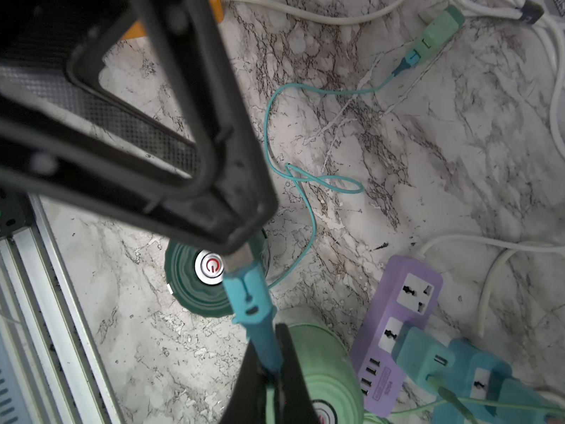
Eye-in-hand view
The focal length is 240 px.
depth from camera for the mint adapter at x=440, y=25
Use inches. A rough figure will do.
11 inches
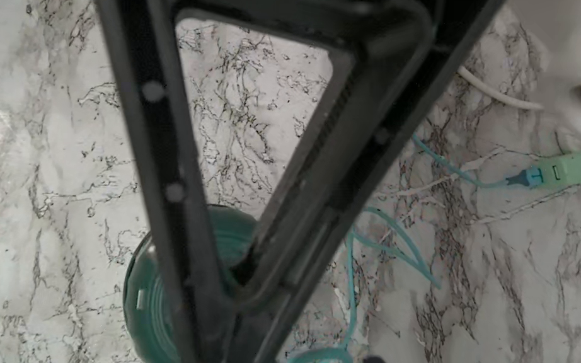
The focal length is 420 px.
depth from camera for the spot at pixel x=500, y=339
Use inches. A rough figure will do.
15 inches
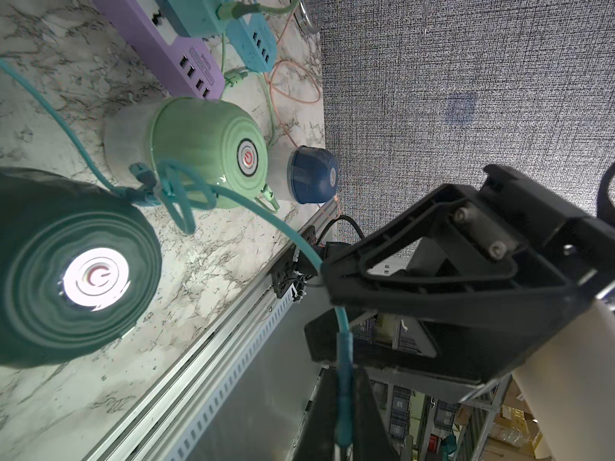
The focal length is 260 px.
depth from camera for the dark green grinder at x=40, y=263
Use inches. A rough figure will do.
5 inches
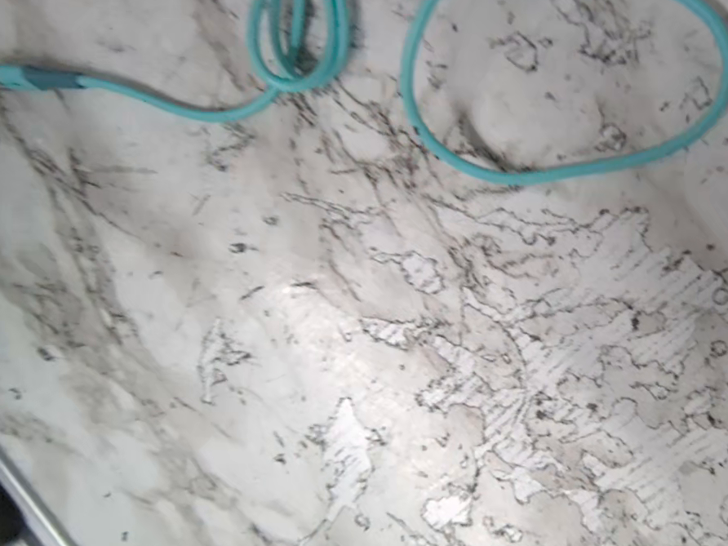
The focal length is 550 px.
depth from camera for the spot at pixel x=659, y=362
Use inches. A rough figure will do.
6 inches
